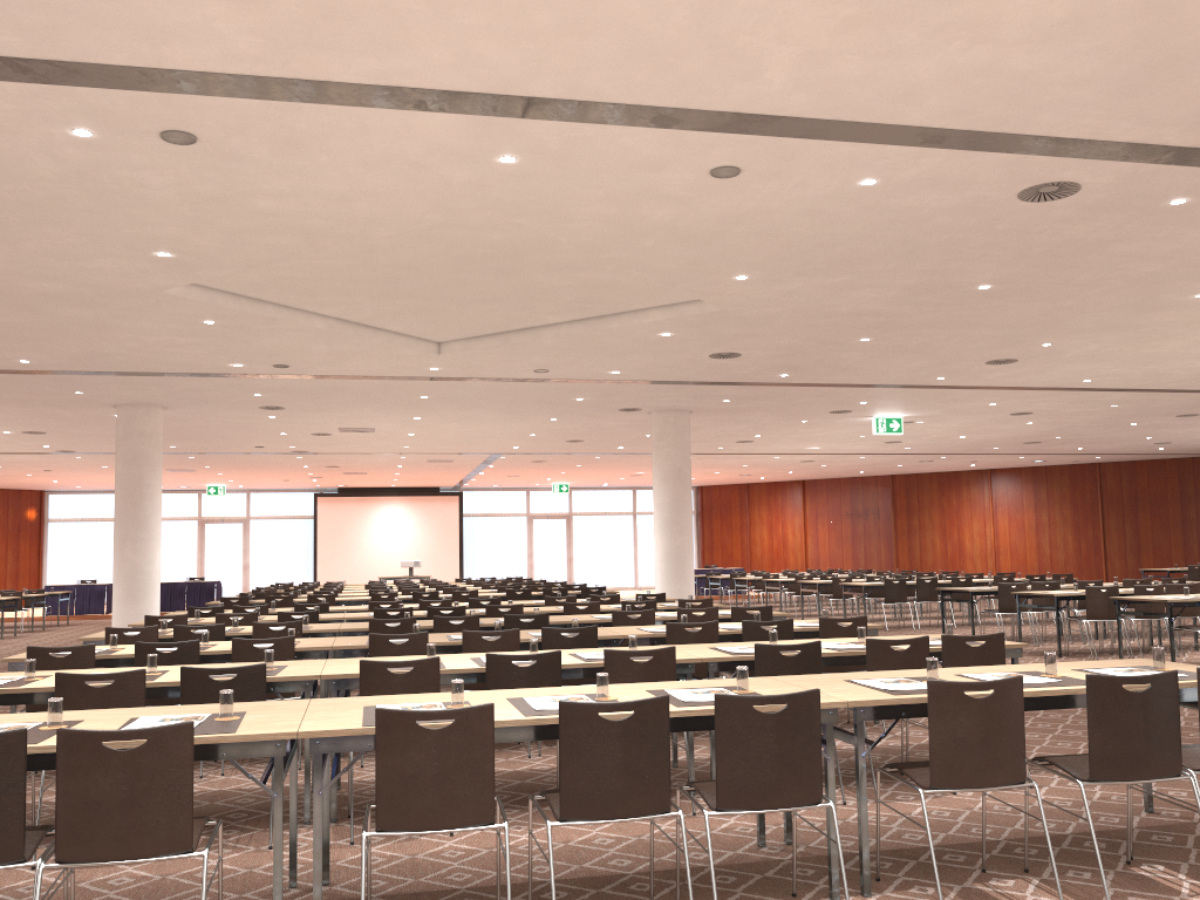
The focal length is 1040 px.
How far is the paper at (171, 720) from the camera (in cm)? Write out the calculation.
Endpoints: (119, 729), (212, 715)
Physical size: about 38.3 cm
Size in pixels = sqrt((212 - 119)^2 + (729 - 715)^2) = 94 px
Distance = focal length * physical size / size in pixels = 1040 * 38.3 / 94 = 423.7 cm
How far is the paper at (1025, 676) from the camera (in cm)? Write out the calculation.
Endpoints: (967, 674), (1056, 683)
Physical size: about 43.7 cm
Size in pixels = sqrt((1056 - 967)^2 + (683 - 674)^2) = 89 px
Distance = focal length * physical size / size in pixels = 1040 * 43.7 / 89 = 510.7 cm
